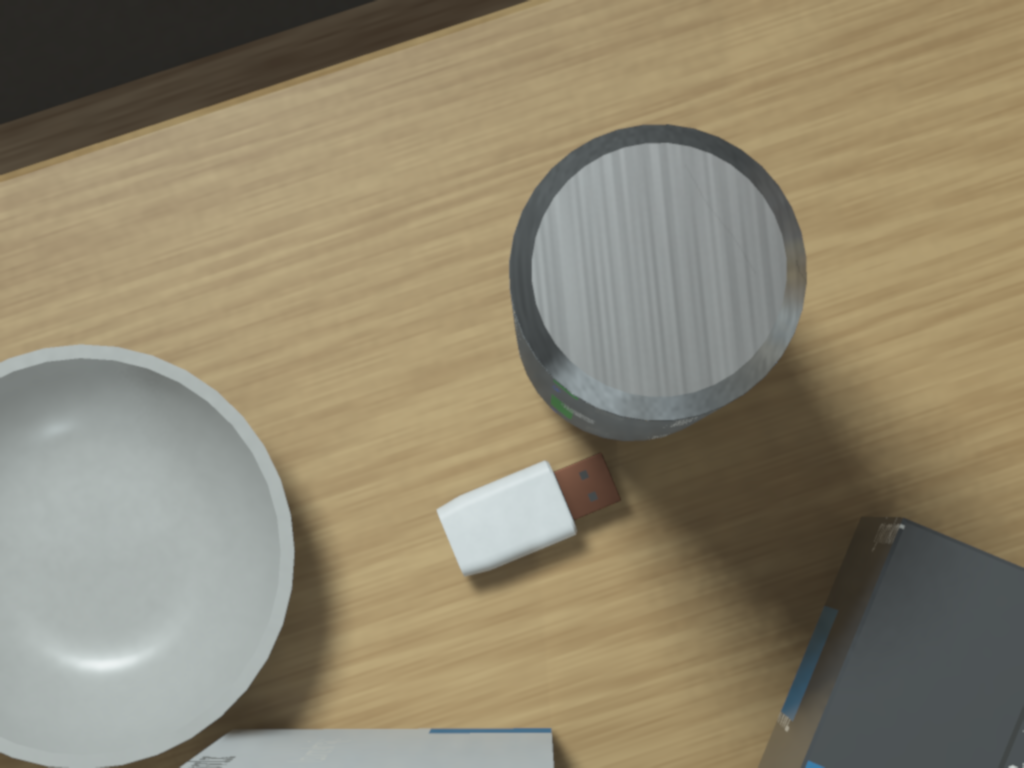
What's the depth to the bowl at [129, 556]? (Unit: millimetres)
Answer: 560
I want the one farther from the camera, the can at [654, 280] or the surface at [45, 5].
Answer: surface at [45, 5]
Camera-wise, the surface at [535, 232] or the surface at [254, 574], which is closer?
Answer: surface at [535, 232]
